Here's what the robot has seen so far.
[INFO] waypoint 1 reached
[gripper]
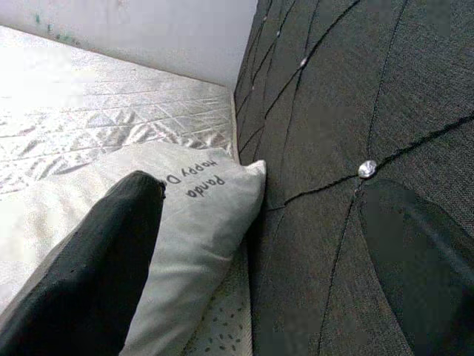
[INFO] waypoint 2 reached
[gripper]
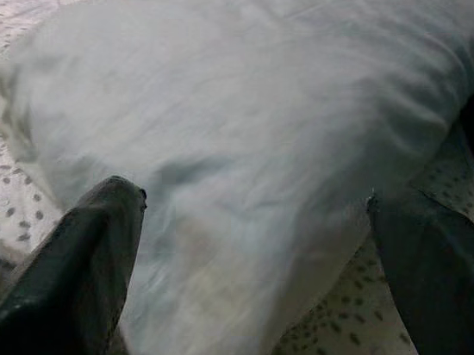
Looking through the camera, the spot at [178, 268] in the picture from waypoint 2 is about 6.0 in away.
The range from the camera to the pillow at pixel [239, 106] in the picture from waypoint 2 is 7.0 in.
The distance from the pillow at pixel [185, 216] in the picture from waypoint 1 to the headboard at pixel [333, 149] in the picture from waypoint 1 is 8.1 in.
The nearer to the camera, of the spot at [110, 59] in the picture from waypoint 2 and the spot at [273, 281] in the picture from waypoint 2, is the spot at [273, 281] in the picture from waypoint 2.
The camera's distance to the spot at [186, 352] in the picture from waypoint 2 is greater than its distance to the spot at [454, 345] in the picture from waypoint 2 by 3.0 in.
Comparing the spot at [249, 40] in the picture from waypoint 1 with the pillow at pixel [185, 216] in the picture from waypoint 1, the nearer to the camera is the pillow at pixel [185, 216] in the picture from waypoint 1.
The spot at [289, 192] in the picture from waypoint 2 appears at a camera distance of 6.1 in.
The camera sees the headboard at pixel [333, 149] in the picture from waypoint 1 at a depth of 13.4 in.
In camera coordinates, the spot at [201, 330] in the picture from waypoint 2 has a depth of 5.6 in.
